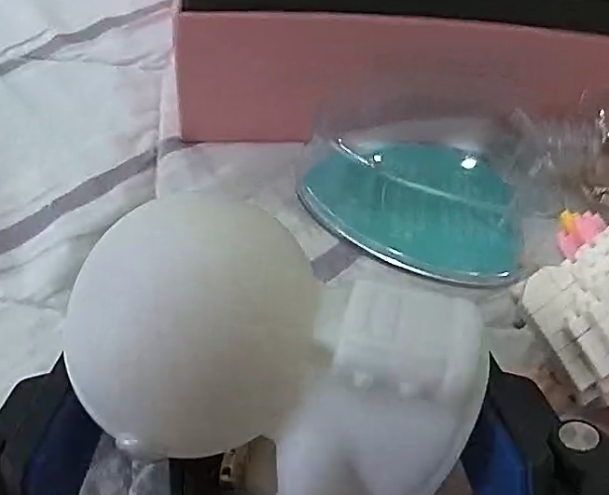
1. closest to cam between the surface at column 425, row 182 and the surface at column 50, row 267?
Going with the surface at column 50, row 267.
2. What's the distance to the surface at column 412, row 407 from the camera position?
Somewhere near 81 mm.
3. Less than 89 mm from the camera: is that where the surface at column 29, row 46 is?
No
4. Estimate how far the surface at column 412, row 407 lies from the surface at column 72, row 449 in the physical scene.
They're about 56 mm apart.
5. Looking at this photo, what's the depth of the surface at column 191, row 301?
I'd estimate 79 mm.
